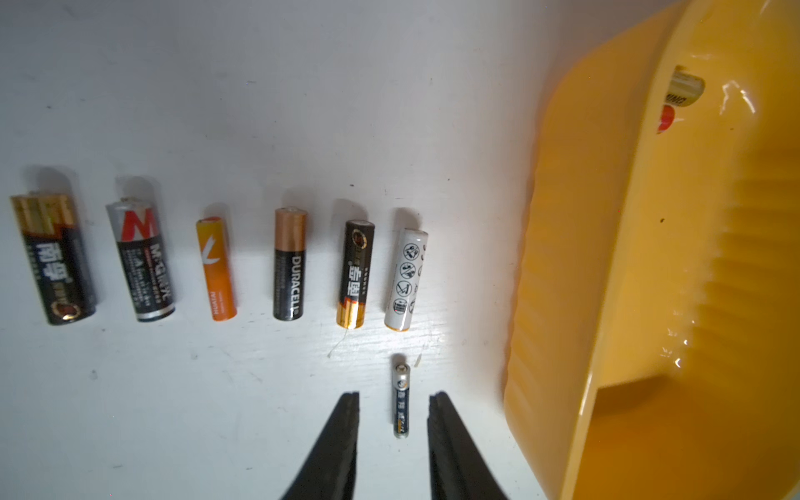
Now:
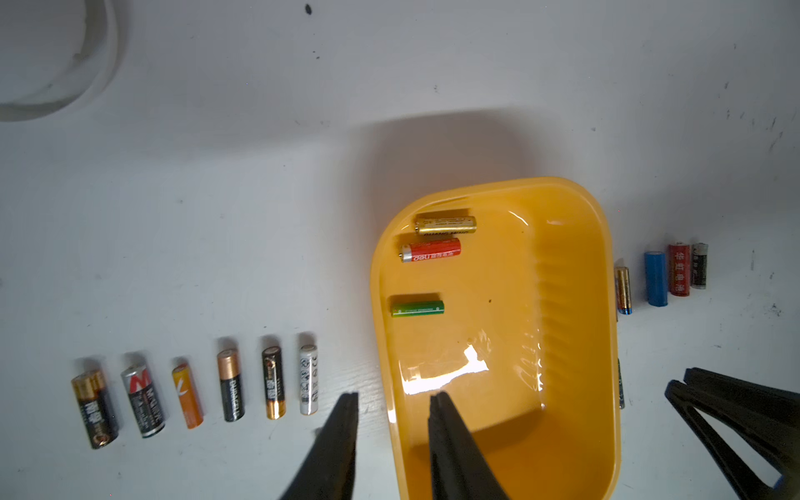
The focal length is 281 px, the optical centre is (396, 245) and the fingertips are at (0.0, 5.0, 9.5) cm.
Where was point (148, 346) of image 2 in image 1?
[159, 173]
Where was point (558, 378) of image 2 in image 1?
[713, 339]
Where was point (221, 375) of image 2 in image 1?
[279, 244]
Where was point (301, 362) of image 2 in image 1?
[404, 249]
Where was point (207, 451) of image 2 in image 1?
[237, 359]
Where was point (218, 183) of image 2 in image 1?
out of view
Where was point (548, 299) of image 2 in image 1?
[738, 232]
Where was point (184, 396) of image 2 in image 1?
[213, 267]
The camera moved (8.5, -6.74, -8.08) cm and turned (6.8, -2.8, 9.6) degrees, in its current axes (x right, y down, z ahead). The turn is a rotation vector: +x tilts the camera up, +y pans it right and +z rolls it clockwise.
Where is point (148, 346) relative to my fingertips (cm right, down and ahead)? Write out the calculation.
Same point in image 1: (159, 173)
Lens distortion: small, but non-square pixels can throw off triangulation
Depth by eye ≈ 20.6 cm
Right of the camera ≈ -18.3 cm
Down from the camera ≈ 7.0 cm
From the fingertips = (right, down, depth) - fingertips = (-18.3, 7.0, 20.6) - (0.0, 5.0, 9.5) = (-18.3, 2.0, 11.1) cm
Between the fingers? no
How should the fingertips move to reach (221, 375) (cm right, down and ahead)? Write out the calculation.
Same point in image 1: (279, 244)
Lens distortion: small, but non-square pixels can throw off triangulation
Depth by eye ≈ 20.6 cm
Right of the camera ≈ -12.9 cm
Down from the camera ≈ 9.0 cm
From the fingertips = (right, down, depth) - fingertips = (-12.9, 9.0, 20.6) - (0.0, 5.0, 9.5) = (-12.9, 4.0, 11.1) cm
Between the fingers? no
